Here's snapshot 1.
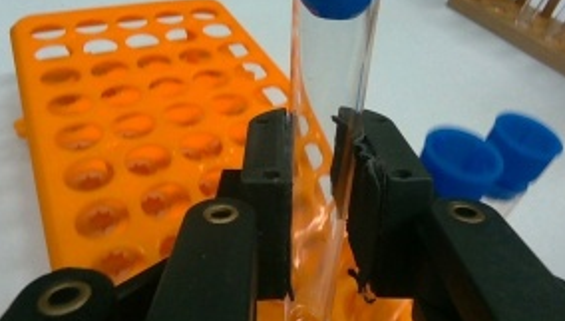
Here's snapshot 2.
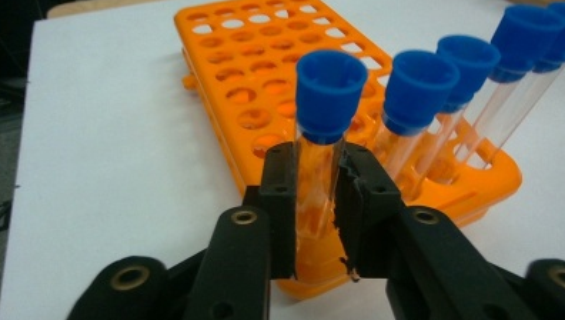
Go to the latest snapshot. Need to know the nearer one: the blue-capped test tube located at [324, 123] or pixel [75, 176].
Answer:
The blue-capped test tube located at [324, 123] is nearer.
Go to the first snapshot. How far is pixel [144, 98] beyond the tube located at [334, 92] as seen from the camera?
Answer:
That's about 12.9 cm.
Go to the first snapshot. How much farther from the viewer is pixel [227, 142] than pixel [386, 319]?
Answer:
Around 6.0 cm, I think.
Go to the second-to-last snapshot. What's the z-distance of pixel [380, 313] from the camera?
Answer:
Its depth is about 12.6 cm.
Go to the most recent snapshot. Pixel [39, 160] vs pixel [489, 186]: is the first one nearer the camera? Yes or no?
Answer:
No
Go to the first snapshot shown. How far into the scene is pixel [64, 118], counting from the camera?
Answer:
The depth is 18.3 cm.
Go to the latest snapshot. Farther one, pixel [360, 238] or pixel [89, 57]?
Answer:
Pixel [89, 57] is deeper.
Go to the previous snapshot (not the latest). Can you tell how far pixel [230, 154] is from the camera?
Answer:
Its depth is about 18.2 cm.
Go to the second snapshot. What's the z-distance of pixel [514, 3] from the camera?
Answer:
The camera is 37.3 cm from pixel [514, 3].
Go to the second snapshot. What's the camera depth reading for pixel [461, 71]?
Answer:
Its depth is about 8.1 cm.
